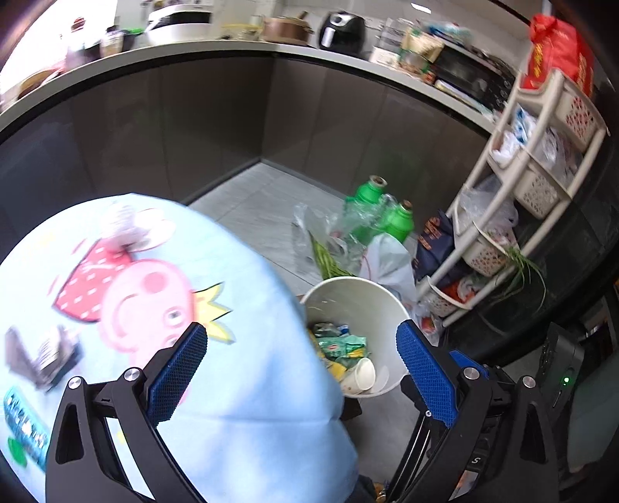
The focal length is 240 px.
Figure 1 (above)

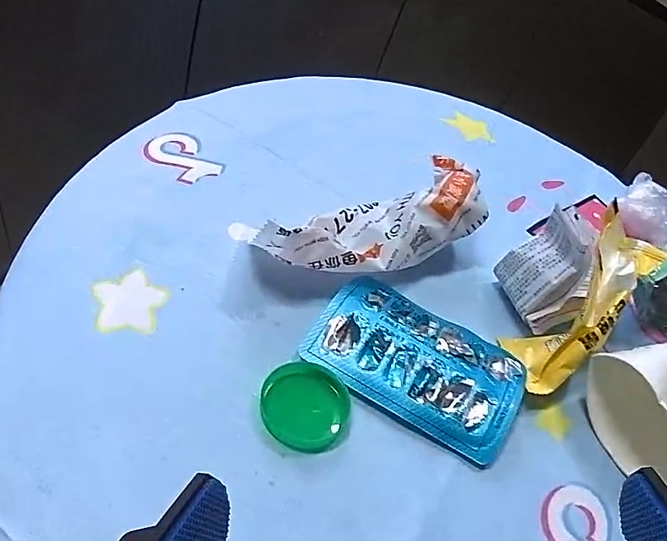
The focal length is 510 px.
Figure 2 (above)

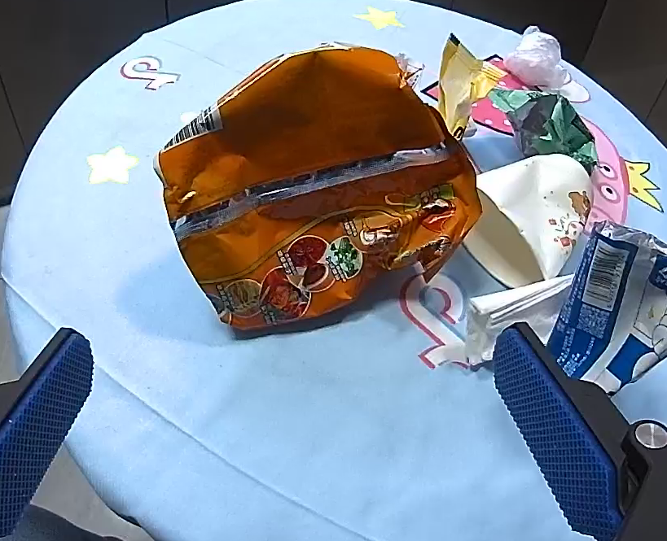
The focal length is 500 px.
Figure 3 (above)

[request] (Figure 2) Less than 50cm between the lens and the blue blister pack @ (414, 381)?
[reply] yes
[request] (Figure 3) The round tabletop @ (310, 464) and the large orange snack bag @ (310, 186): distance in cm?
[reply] 13.4cm
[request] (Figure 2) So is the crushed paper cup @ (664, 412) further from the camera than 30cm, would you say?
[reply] no
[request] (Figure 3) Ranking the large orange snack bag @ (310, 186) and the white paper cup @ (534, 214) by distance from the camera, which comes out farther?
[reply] the white paper cup
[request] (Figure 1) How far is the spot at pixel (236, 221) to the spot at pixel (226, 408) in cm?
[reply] 101.3cm
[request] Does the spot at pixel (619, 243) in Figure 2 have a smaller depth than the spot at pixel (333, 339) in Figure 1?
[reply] yes
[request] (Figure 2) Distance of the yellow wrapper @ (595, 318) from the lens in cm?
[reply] 22.1cm
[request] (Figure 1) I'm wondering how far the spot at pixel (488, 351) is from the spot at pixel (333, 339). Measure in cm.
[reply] 55.8cm
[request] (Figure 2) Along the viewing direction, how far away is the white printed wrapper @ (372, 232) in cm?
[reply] 25.7cm
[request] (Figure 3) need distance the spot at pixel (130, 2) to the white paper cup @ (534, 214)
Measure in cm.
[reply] 78.2cm
